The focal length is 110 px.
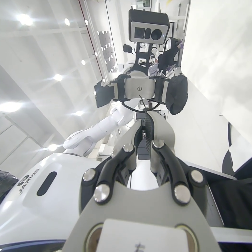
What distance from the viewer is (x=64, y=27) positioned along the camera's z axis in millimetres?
4934

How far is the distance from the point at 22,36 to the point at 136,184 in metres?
5.766

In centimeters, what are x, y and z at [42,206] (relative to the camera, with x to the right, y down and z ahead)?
(-22.7, 22.4, 36.2)

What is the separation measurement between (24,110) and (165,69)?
4.928m

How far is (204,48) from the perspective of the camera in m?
0.286

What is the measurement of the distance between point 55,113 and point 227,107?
562.1 centimetres

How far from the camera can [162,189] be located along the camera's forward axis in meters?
0.061

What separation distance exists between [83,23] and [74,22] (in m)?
0.704

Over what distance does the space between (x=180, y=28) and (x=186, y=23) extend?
34.8 centimetres

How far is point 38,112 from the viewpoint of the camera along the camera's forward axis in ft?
14.722

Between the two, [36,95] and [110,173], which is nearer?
[110,173]

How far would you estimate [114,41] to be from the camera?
6057 millimetres

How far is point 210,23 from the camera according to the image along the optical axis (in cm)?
24.7

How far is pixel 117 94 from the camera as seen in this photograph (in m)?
0.188

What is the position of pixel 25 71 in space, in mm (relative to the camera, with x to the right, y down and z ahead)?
(-3278, -1856, 4020)

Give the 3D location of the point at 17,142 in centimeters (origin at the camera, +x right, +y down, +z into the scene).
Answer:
(-350.1, 49.5, 425.7)

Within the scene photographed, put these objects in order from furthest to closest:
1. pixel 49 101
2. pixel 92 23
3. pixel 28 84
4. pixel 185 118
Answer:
pixel 92 23, pixel 49 101, pixel 28 84, pixel 185 118

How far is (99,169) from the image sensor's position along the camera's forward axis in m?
0.082

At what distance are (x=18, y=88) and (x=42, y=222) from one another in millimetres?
5173

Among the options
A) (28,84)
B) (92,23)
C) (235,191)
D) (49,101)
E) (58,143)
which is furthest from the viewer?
(92,23)

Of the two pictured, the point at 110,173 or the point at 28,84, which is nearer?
the point at 110,173

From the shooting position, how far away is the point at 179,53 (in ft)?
7.046

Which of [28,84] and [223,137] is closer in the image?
[223,137]
